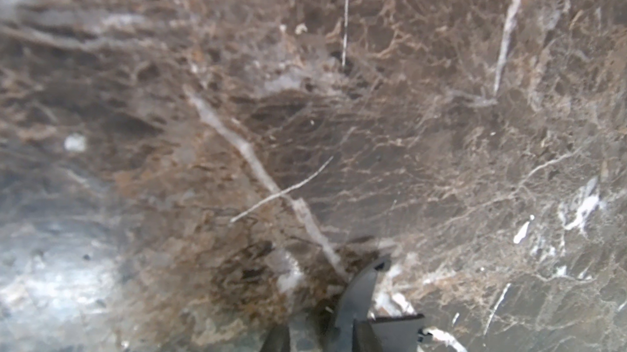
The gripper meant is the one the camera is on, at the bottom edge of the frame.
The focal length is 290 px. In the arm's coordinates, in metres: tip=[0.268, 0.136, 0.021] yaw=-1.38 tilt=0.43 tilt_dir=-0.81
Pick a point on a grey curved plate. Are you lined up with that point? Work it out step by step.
Grey curved plate: at (357, 288)
Spot straight below the gripper: (313, 318)
Gap right in the picture ~ 0.016 m
Gap up in the picture ~ 0.009 m
Picture right, in the arm's axes = (cos(yaw), sin(yaw)) = (cos(-1.38), sin(-1.38)) = (0.190, -0.982)
Picture up, in the arm's axes = (-sin(yaw), cos(yaw)) = (0.982, 0.190)
Move = gap right * picture right + gap up * picture up = 0.016 * (0.190, -0.982) + 0.009 * (0.982, 0.190) = (0.012, -0.014) m
New position = tip + move = (0.268, 0.136) + (0.012, -0.014) = (0.280, 0.122) m
Distance to move = sqrt(0.012**2 + (-0.014)**2) = 0.018 m
Lined up (within 0.02 m)? 0.018 < 0.02, so yes
